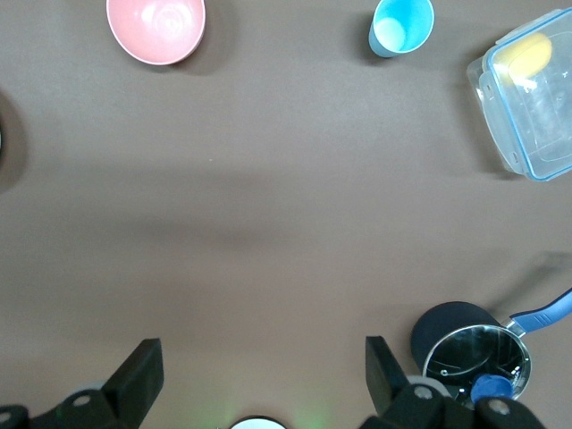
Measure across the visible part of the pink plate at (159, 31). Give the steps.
Actual size ~ 12.5 cm
Opposite edges: (113, 32), (203, 32)
Size in the image = 203 - 113 = 90 px
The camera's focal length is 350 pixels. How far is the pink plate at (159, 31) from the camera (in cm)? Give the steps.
Distance = focal length * actual size / size in the image = 350 * 12.5 / 90 = 48.6 cm
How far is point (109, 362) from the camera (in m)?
0.668
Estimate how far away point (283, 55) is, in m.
0.536
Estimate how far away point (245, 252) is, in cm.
60.8
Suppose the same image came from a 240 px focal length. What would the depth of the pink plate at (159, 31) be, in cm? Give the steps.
Distance = focal length * actual size / size in the image = 240 * 12.5 / 90 = 33.3 cm
